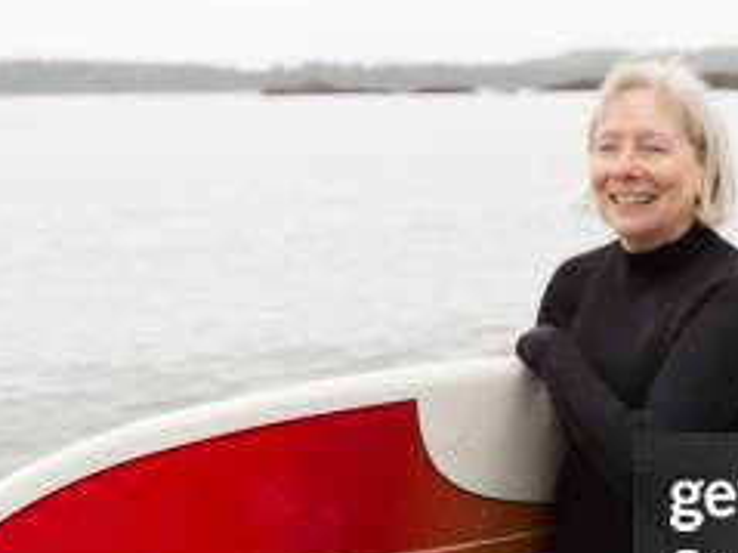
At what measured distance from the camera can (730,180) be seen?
2530 millimetres

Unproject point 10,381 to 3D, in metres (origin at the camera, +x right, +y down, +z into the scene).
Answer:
(-2.93, 0.87, 11.25)

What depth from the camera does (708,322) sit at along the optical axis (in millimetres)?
2393

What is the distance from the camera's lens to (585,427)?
2483mm

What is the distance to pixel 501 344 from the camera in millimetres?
3159

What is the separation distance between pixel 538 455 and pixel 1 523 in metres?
1.23

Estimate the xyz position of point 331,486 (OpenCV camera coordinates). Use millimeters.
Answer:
(-87, 501, 3201)

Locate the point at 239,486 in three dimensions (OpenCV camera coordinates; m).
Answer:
(-0.30, 0.49, 3.17)

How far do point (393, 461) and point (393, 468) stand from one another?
15 millimetres

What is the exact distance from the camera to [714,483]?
8.12 feet

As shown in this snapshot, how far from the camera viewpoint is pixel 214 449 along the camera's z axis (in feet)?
10.3

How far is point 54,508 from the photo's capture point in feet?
10.0

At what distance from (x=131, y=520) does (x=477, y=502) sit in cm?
81

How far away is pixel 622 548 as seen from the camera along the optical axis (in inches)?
105

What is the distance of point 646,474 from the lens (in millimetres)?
2451

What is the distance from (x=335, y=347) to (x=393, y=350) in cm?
61
